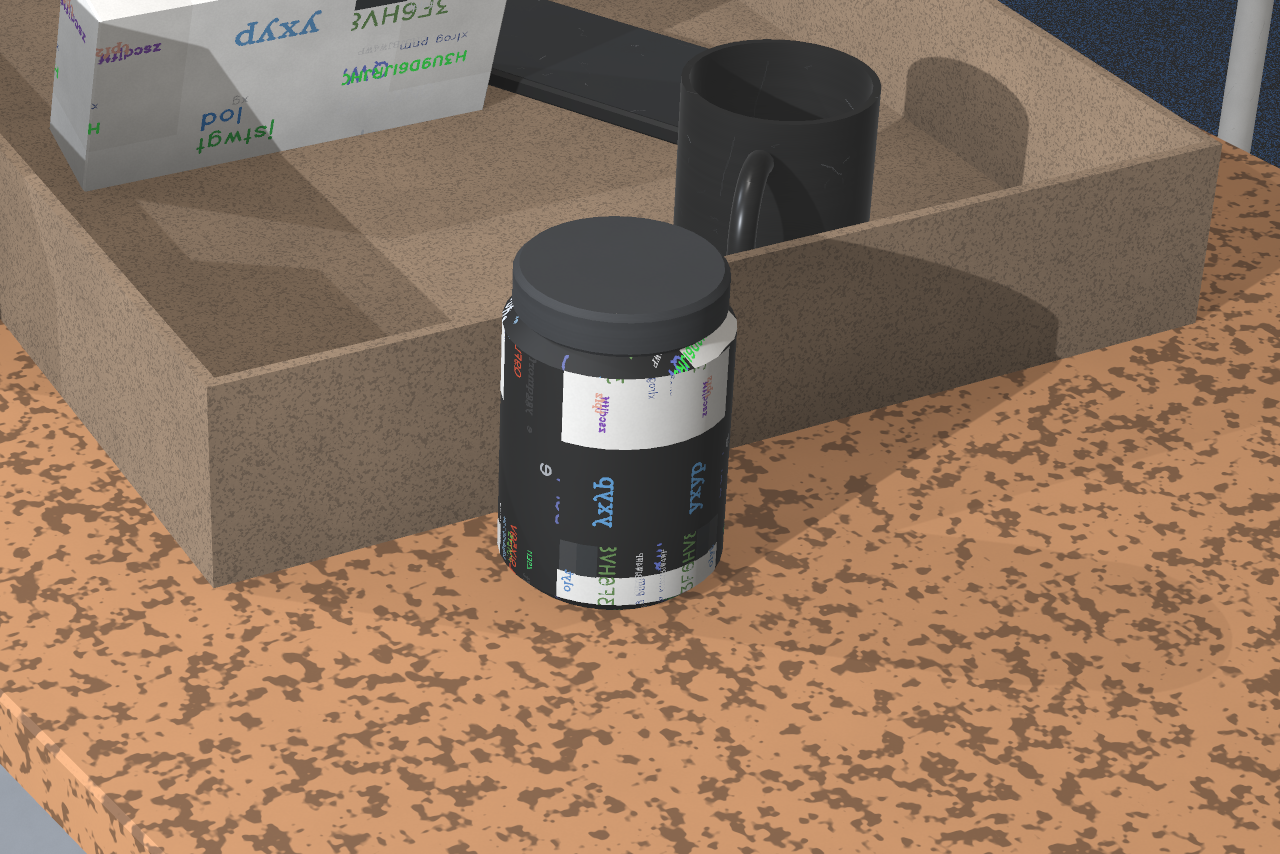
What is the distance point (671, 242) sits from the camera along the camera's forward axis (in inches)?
39.64

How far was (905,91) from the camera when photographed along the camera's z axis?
133.3cm

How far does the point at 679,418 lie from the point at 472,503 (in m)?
0.107

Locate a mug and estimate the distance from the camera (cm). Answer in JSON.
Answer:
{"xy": [773, 161], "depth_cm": 114.6}

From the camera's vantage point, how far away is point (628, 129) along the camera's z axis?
131.8cm

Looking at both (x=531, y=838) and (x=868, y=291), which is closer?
(x=531, y=838)

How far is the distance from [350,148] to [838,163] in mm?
235

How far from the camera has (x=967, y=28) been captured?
4.206 feet

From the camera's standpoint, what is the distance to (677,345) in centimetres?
97.5

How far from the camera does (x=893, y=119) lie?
52.60 inches

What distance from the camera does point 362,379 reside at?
1.015 meters

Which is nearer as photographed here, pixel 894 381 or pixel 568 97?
pixel 894 381

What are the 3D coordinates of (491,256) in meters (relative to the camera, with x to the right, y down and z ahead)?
(-0.057, -0.065, 1.218)

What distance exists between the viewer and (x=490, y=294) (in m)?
1.193

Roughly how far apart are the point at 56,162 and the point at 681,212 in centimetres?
26.4

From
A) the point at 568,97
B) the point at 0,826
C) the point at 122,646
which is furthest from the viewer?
the point at 0,826

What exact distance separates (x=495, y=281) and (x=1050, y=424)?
218mm

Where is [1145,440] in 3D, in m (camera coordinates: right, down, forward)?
(0.179, 0.005, 1.128)
